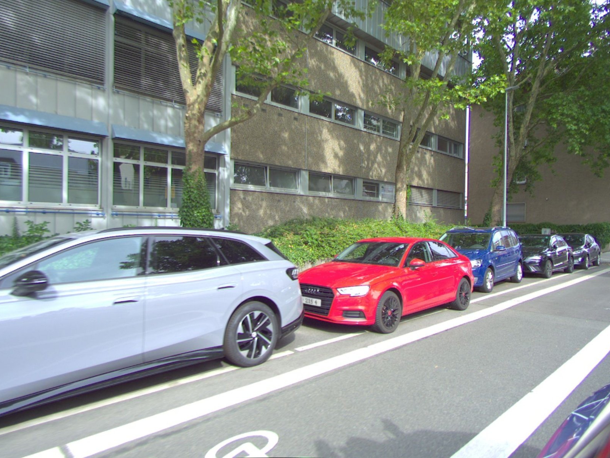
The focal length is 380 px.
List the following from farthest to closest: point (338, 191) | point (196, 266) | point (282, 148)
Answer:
point (338, 191)
point (282, 148)
point (196, 266)

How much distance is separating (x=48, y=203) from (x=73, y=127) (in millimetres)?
2231

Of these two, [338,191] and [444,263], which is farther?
[338,191]

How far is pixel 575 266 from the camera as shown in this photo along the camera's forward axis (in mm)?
14837

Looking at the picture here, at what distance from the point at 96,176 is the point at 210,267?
30.8 feet

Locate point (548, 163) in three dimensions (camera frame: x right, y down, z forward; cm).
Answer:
(1902, -492, 3094)

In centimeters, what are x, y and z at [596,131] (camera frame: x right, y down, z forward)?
(1685, -546, 2311)

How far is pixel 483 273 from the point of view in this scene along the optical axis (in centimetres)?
851

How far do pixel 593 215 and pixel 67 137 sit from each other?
33.4 m

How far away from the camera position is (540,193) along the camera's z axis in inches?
1235

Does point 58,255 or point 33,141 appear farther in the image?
point 33,141

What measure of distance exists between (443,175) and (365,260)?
76.4 ft

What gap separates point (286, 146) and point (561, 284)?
11.4 m

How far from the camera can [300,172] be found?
59.9ft

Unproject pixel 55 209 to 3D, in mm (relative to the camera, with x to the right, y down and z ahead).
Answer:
(-7196, -544, 10435)

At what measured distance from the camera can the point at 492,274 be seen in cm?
867

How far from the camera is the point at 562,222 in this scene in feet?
85.2

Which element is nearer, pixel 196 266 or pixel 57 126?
pixel 196 266

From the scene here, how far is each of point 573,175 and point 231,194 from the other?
27417 millimetres

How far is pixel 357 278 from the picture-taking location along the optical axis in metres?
5.75

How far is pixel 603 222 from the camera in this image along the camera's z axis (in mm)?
24497

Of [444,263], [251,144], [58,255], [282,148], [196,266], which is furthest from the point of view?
[282,148]

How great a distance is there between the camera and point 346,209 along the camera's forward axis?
66.9 feet
